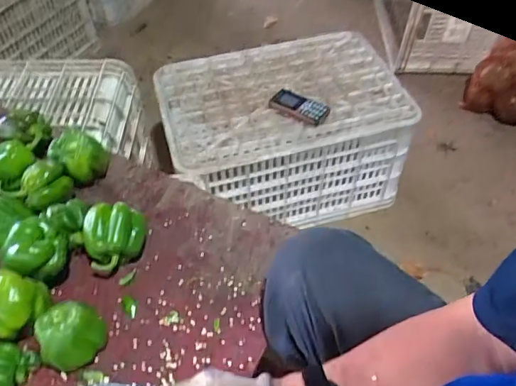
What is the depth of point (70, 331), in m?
0.52
